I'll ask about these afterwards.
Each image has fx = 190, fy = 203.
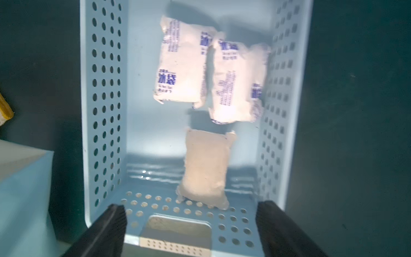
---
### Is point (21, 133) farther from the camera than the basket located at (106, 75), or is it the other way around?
Point (21, 133) is further.

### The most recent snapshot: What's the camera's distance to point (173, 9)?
Roughly 0.235m.

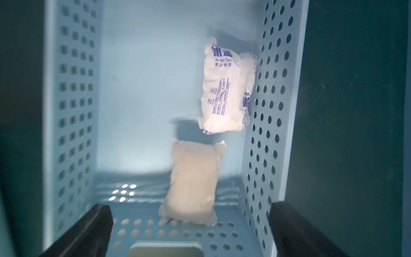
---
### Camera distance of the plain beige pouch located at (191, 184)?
Roughly 0.223m.

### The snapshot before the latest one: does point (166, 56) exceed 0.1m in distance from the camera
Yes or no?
yes

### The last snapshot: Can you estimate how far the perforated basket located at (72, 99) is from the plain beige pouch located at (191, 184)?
The distance is about 0.154m.

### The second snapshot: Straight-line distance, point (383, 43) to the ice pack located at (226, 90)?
Roughly 0.249m in a straight line.

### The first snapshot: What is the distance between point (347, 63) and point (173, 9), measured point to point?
Approximately 0.230m.

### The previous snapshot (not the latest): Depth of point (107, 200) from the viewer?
Somewhere near 0.245m.

